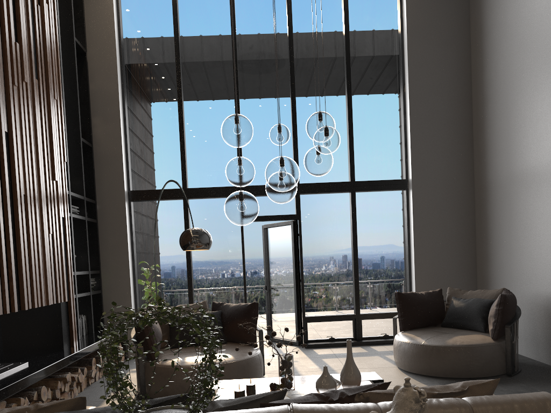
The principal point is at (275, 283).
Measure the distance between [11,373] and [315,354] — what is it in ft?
12.6

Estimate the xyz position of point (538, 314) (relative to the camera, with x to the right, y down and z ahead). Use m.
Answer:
(3.14, 0.37, 5.62)

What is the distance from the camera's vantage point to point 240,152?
715 centimetres

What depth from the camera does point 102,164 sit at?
22.7 feet

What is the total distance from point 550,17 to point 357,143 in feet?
9.42

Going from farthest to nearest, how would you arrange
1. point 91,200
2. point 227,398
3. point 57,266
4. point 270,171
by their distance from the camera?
point 91,200 > point 57,266 > point 227,398 > point 270,171

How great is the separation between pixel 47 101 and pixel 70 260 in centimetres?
175

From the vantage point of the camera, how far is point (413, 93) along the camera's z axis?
7030 mm

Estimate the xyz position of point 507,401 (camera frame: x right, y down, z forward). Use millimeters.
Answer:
(841, 431, 1706)

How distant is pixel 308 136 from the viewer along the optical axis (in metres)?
7.28

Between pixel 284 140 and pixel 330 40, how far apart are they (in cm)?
442

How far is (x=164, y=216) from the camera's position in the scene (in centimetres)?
726

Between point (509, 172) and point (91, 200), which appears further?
point (91, 200)

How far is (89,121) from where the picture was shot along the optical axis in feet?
22.5

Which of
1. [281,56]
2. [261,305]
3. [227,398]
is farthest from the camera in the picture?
[261,305]

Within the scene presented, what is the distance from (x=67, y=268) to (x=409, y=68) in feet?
18.3

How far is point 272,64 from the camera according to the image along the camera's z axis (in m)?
7.21

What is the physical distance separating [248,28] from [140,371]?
5435mm

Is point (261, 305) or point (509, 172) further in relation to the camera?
point (261, 305)

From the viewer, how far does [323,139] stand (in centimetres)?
314

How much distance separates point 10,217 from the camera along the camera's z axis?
4.17 metres

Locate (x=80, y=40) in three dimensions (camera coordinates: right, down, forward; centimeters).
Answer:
(-281, -351, 680)

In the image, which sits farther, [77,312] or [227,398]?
[77,312]
